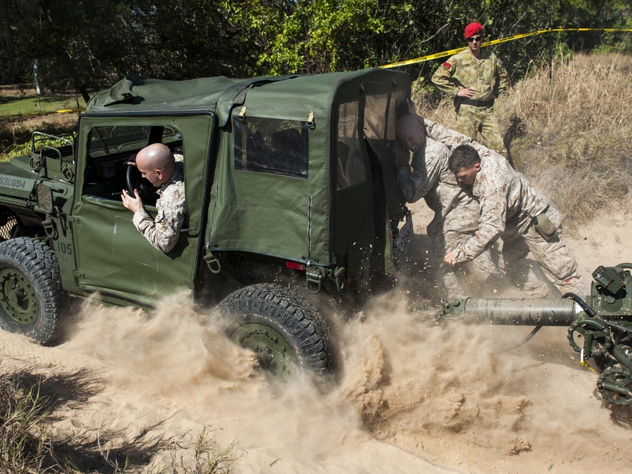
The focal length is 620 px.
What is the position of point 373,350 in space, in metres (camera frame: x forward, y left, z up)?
(4.01, -0.37, -0.73)

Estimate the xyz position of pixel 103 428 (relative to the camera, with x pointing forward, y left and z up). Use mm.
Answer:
(3860, 1333, -1199)

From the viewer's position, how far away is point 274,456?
365cm

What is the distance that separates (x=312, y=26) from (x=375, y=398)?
7.19 metres

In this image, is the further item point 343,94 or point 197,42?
point 197,42

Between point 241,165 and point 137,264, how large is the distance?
1.13 metres

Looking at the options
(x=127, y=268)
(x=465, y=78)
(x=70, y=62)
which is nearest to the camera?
(x=127, y=268)

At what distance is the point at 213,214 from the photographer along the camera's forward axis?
3.82 m

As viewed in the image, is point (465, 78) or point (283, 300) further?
point (465, 78)

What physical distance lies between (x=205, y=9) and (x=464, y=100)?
19.9ft

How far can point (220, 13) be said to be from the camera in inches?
454

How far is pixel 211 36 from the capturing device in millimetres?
12211

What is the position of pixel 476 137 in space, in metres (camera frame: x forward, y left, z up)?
(7.84, -2.02, 1.26)

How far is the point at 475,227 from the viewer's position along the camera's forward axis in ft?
17.5

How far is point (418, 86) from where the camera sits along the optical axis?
34.8ft

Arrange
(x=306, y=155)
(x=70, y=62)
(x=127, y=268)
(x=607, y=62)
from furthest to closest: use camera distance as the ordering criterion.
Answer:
(x=70, y=62)
(x=607, y=62)
(x=127, y=268)
(x=306, y=155)

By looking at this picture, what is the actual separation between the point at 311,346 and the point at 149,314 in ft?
4.97

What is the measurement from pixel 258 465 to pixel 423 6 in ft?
30.1

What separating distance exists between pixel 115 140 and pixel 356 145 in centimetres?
207

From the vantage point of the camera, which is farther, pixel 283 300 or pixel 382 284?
pixel 382 284

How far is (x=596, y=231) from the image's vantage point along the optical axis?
7196 millimetres

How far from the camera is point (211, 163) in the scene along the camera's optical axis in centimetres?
377

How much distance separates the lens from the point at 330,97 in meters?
3.44
